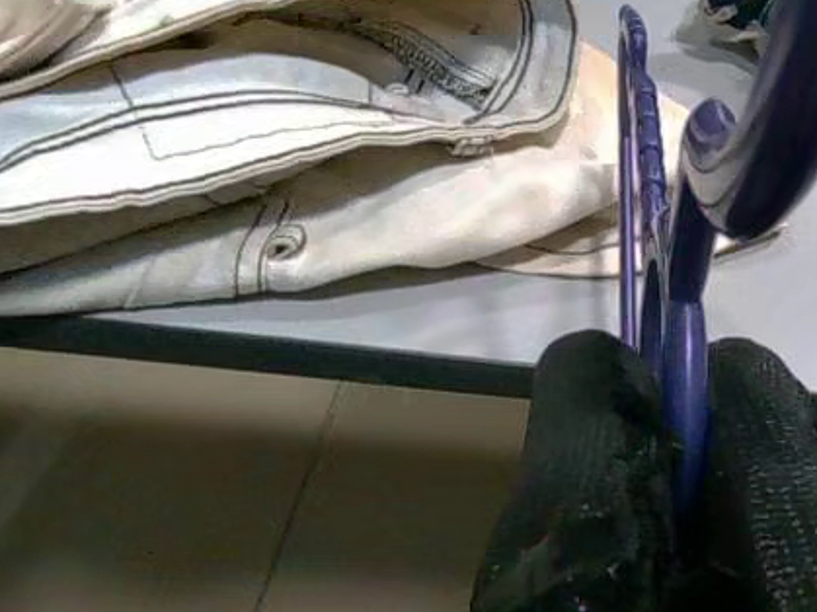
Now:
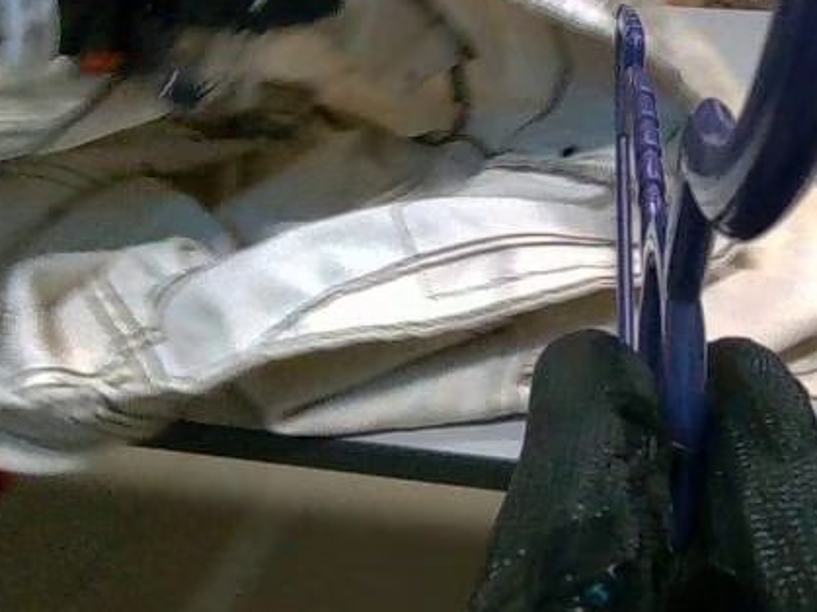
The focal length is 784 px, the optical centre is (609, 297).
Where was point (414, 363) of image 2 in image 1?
[135, 234]
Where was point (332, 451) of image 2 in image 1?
[38, 333]
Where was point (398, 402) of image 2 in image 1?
[117, 277]
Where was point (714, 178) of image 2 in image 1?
on the gripper
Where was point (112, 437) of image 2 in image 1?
out of view
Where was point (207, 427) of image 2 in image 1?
out of view
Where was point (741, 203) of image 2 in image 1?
on the gripper
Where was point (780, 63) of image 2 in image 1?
on the gripper
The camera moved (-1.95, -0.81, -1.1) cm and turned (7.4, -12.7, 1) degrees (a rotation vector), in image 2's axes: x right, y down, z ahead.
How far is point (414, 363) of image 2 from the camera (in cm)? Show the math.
In image 1: (135, 234)
Lens distortion: small
Without the rotation = (135, 234) rotated by (-7.4, 12.7, -1) degrees = (348, 343)
Shift in x = 348 - 414 = -66 px
Pixels from centre = 348 - 609 = -261 px
Depth = (focal length * move right - pixels from centre * move ahead) / shift = (784 * (-1.95) - (-261) * (-1.1)) / (-66) = (-1528.8 - 287.1) / (-66) = -1815.9 / (-66) = 27.5 cm
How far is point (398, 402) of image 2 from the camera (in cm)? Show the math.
In image 1: (117, 277)
Lens distortion: small
Without the rotation = (117, 277) rotated by (-7.4, 12.7, -1) degrees = (332, 382)
Shift in x = 332 - 398 = -66 px
Pixels from centre = 332 - 609 = -277 px
Depth = (focal length * move right - pixels from centre * move ahead) / shift = (784 * (-1.95) - (-277) * (-1.1)) / (-66) = (-1528.8 - 304.7) / (-66) = -1833.5 / (-66) = 27.8 cm
